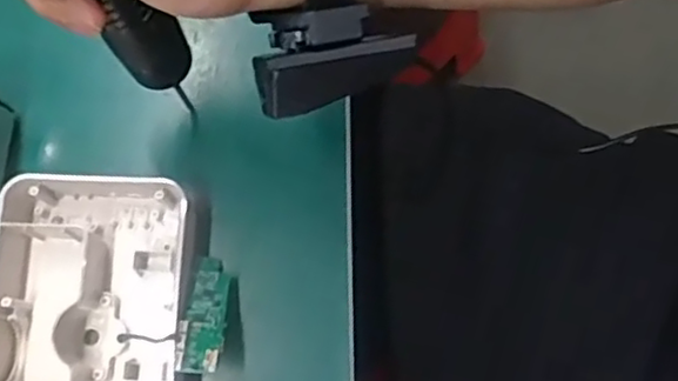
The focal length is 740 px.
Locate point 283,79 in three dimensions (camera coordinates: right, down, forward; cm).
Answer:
(-2.3, -4.7, 31.5)

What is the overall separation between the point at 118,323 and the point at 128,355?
0.02 m

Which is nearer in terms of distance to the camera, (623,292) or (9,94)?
(9,94)

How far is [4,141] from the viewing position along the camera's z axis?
1.346 ft

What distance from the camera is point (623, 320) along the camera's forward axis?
1.611 ft

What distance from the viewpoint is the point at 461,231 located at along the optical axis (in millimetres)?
514

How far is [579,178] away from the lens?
1.688 ft

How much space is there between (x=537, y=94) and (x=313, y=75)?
303 mm

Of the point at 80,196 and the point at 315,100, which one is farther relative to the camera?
the point at 80,196

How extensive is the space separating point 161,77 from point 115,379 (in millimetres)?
166

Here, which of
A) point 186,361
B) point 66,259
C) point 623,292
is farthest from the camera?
point 623,292

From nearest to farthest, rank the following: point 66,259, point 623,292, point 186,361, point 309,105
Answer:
point 309,105
point 186,361
point 66,259
point 623,292

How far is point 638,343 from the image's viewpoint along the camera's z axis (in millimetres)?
488

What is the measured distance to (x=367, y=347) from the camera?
518mm

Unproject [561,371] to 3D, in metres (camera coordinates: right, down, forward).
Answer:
(0.150, 0.122, 0.501)

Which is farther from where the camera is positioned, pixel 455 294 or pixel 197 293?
pixel 455 294

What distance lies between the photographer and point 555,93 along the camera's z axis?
565 millimetres

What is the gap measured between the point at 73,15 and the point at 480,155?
1.035ft

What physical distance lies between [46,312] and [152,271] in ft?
0.20

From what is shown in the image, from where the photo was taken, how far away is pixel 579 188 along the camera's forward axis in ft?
1.67

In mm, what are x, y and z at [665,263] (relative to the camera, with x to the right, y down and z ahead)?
(212, 48, 482)

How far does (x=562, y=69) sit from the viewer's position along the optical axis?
543 millimetres

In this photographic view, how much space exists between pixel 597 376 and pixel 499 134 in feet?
0.59
